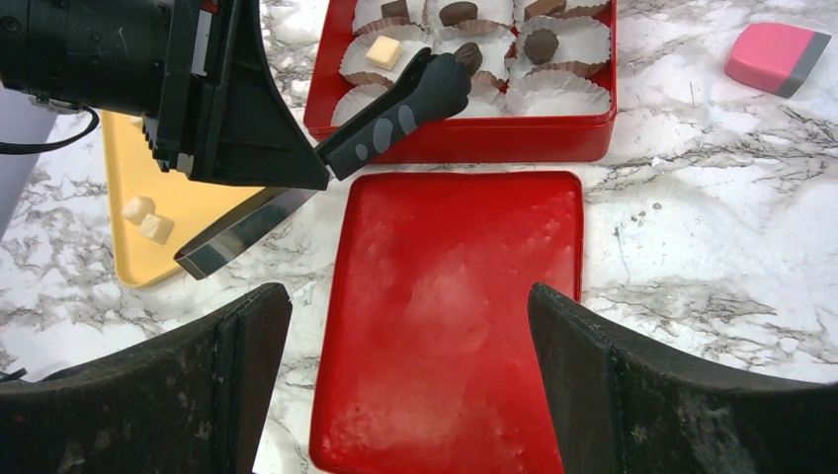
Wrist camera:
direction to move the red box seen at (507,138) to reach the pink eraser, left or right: right
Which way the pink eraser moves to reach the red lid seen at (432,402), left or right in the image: left.
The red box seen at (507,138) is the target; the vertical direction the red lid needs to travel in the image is up.
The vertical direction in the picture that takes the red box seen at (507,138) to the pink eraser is up.
